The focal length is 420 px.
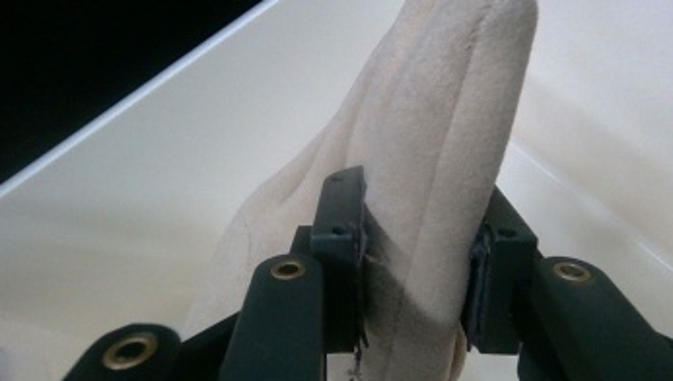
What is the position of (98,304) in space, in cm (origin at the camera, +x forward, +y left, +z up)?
(22.6, 12.3, -5.9)

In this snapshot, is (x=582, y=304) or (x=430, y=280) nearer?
(x=582, y=304)

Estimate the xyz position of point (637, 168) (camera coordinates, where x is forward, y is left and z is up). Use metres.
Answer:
(0.173, -0.130, 0.010)

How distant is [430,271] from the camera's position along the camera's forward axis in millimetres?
82

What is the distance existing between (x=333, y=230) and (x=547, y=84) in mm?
162

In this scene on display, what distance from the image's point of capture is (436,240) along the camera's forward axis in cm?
8.0

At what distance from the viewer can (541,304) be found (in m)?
0.064

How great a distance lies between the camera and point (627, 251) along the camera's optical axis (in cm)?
19.9

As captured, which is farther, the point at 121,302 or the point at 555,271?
the point at 121,302

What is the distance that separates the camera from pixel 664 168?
160 millimetres

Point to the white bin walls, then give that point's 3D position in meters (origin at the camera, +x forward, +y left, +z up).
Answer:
[633, 78], at (0.148, -0.109, 0.041)

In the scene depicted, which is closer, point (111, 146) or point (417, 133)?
point (417, 133)

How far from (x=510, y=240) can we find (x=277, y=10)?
0.489 feet

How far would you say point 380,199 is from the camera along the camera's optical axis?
0.280 feet

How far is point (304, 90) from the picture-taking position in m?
0.212

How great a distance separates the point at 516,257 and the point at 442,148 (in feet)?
0.077

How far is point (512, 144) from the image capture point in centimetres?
24.6

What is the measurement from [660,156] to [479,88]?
13.3 centimetres
